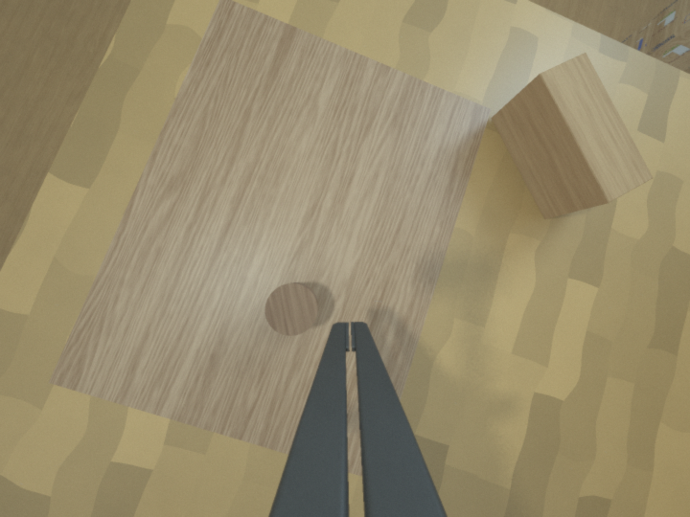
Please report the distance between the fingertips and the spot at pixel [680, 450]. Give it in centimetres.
39.6
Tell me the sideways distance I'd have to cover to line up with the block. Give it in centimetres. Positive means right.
18.5
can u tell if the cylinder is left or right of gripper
left
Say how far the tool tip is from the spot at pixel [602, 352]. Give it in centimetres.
29.2
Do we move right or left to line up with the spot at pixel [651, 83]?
right
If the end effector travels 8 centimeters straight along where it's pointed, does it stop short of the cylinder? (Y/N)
N
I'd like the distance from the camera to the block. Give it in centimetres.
22.6
